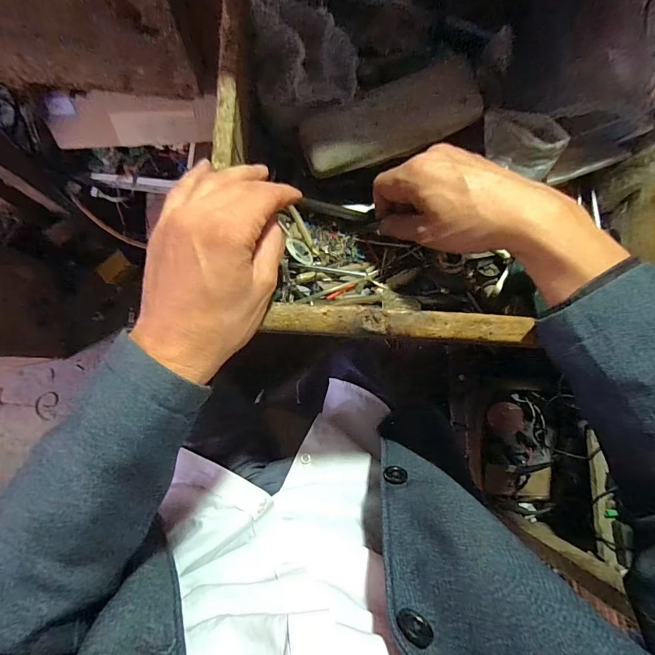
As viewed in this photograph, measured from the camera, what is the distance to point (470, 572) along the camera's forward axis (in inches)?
9.09

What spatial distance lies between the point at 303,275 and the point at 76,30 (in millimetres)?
276

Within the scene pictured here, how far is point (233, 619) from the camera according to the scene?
0.261 m

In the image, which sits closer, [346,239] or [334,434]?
[346,239]

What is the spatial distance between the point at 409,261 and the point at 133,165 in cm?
60.2

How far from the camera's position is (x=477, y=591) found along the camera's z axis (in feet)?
0.718

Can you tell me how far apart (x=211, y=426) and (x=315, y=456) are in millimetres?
132

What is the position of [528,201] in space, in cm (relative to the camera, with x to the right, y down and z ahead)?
(13.7, -8.6, 25.4)

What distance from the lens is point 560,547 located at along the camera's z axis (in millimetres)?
601

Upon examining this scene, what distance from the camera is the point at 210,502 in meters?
0.402

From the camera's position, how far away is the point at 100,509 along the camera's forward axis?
0.216 metres

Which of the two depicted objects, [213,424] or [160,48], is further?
[213,424]

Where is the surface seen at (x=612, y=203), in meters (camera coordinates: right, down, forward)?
(0.269, -0.117, 0.352)

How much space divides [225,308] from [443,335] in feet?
0.507

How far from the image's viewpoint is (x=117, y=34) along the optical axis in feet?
1.026

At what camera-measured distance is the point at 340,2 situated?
313mm

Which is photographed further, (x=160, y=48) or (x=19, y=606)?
(x=160, y=48)

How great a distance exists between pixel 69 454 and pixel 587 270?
1.096 feet

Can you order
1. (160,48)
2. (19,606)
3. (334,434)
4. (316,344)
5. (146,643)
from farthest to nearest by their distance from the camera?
(316,344)
(334,434)
(160,48)
(146,643)
(19,606)

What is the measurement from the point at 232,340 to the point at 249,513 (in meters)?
0.247

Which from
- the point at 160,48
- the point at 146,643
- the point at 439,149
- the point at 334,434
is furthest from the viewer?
the point at 334,434

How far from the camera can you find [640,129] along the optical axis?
1.081 feet

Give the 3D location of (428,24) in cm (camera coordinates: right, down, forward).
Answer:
(8.7, -26.0, 31.9)
